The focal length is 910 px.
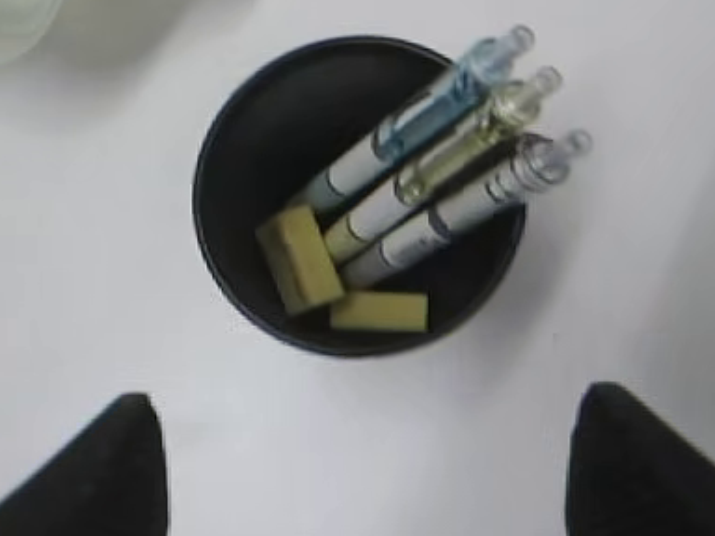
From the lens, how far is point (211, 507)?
0.316 m

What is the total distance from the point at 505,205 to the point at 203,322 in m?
0.139

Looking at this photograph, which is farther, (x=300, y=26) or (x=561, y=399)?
(x=300, y=26)

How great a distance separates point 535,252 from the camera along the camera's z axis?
0.314m

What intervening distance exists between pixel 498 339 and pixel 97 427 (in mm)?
220

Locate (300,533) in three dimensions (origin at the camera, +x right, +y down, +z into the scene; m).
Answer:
(-0.019, 0.091, 0.313)

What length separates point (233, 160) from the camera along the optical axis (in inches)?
10.07

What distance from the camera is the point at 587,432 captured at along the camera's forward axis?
0.110 meters

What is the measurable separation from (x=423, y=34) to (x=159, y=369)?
0.500 ft

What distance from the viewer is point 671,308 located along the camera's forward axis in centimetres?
30.9

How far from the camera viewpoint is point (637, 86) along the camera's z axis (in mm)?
320

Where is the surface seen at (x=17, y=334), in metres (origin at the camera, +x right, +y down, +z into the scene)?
(-0.120, 0.023, 0.326)

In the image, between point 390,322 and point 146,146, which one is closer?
point 390,322

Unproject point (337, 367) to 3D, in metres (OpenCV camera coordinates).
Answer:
(-0.007, 0.034, 0.315)

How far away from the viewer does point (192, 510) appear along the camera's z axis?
0.316m

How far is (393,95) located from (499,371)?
10.7 cm

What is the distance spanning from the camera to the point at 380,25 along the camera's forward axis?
334 mm

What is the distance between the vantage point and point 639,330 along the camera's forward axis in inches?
12.17

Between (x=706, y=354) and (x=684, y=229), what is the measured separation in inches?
1.69

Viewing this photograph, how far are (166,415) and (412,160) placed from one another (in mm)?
135

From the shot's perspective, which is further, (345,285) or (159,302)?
(159,302)
